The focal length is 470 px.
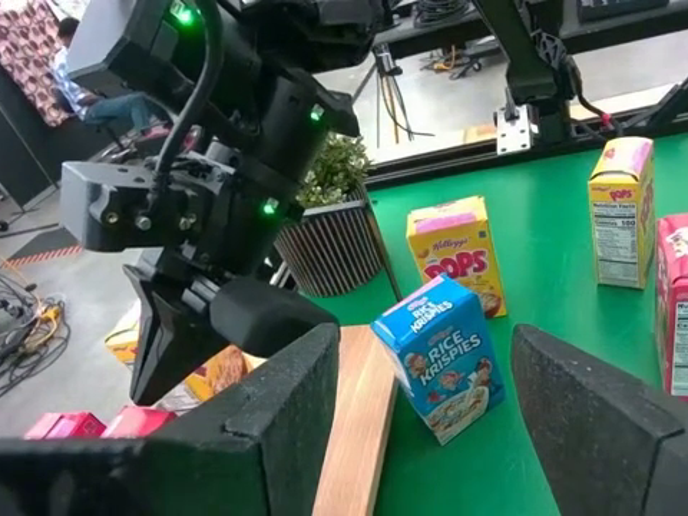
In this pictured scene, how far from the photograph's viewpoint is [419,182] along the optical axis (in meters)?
0.743

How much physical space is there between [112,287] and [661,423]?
315.7 centimetres

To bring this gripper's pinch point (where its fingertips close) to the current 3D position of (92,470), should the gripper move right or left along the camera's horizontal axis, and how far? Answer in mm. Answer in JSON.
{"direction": "left", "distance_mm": 39}

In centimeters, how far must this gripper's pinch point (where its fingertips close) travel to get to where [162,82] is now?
17.7

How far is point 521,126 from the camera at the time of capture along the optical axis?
2.397 feet

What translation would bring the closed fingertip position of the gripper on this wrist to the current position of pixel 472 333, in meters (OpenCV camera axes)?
(0.076, 0.036, 0.228)

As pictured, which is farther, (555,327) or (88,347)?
(88,347)

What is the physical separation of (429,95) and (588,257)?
3.294 metres

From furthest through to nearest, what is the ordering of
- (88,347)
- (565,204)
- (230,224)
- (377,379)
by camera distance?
(88,347), (565,204), (377,379), (230,224)

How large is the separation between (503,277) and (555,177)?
213 mm

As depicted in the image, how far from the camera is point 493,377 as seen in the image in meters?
0.367

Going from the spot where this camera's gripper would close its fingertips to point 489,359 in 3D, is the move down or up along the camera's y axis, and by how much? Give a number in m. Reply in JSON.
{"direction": "down", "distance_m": 0.059}

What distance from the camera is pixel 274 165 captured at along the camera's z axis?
0.264 metres

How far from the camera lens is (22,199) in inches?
193.95

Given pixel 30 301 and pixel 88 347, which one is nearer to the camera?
pixel 88 347

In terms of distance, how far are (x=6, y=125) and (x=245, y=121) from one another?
5.717 m

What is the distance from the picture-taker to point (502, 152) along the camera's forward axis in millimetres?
691

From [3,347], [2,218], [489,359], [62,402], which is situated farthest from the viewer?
[2,218]

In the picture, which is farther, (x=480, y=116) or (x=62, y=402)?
(x=480, y=116)

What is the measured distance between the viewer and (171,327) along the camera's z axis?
0.854 feet

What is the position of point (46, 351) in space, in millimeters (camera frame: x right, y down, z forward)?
(-1556, 494, 2559)

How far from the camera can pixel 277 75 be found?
0.840 feet

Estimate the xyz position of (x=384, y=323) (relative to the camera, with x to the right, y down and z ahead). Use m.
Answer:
(0.030, 0.046, 0.329)

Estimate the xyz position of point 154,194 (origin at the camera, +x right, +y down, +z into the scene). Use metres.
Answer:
(-0.084, -0.029, 0.215)

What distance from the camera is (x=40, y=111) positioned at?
16.580 ft

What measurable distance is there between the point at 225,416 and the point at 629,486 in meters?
0.057

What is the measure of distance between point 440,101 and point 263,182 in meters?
3.335
